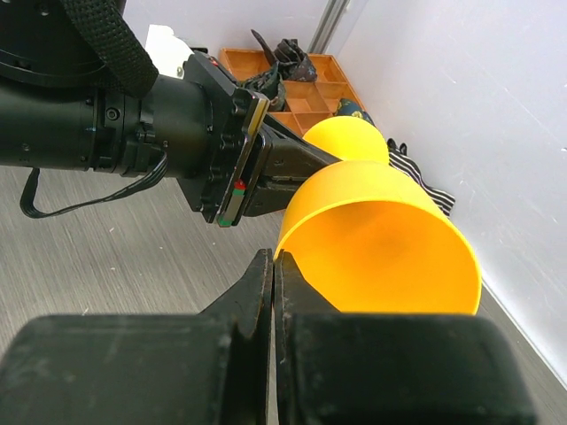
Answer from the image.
The distance from the camera to the point at (470, 226) exceeds that to the point at (365, 300) by 0.476 meters.
In the comparison between the point at (485, 282) and the point at (212, 291), the closer to the camera is the point at (212, 291).
The point at (523, 41) is at a depth of 0.499 meters.
The point at (485, 282) and the point at (212, 291) are 0.508 meters apart.
Along the camera's viewing axis, the point at (188, 366) is 0.032 meters out.
